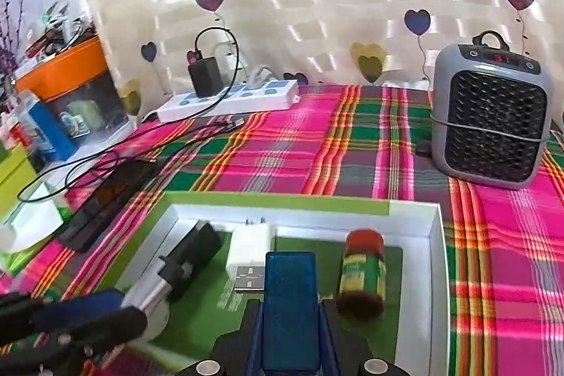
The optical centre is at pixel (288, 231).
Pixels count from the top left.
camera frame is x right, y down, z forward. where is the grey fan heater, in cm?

(17.4, -9.7, 20.6)

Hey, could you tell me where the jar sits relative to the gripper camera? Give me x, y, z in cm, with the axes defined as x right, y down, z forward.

(4.4, 2.8, 17.4)

